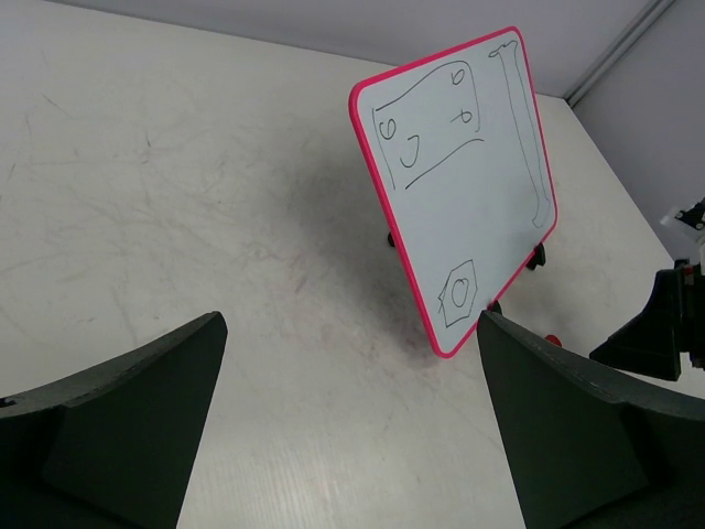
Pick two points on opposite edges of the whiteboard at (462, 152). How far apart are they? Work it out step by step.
Physical size ~ 27.7 cm
Edge pixels: (429, 57), (509, 283)
Apparent size = sqrt((509 - 429)**2 + (283 - 57)**2) = 240 px
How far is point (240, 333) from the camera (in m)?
0.406
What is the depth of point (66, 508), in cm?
7.1
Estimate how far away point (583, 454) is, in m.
0.082
